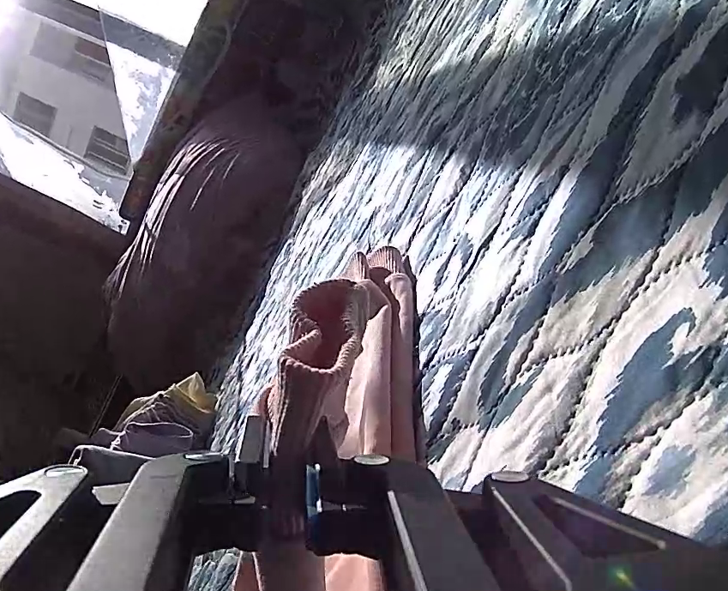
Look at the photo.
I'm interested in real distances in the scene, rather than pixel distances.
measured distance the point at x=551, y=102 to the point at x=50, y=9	189 cm
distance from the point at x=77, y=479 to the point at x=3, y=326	255 cm
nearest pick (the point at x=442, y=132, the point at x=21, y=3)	the point at x=442, y=132
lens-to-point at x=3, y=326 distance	223 cm
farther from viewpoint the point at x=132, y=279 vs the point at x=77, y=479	the point at x=132, y=279
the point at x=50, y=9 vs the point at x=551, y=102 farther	the point at x=50, y=9
